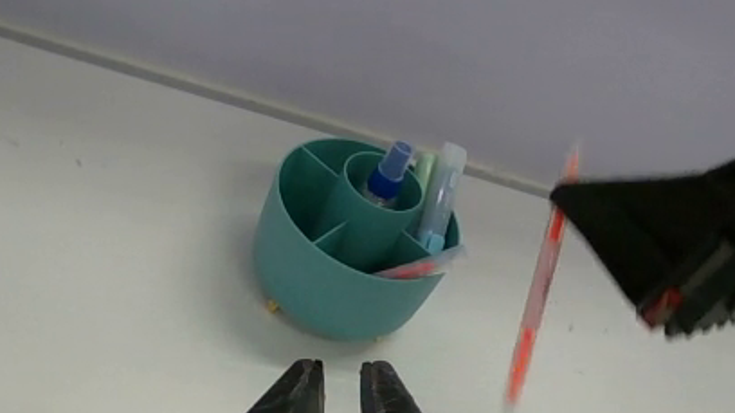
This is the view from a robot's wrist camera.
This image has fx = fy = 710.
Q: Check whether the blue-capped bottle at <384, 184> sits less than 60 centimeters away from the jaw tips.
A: Yes
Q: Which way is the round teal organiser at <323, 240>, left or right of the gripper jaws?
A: Left
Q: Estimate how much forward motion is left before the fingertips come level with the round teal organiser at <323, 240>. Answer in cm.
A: 27 centimeters
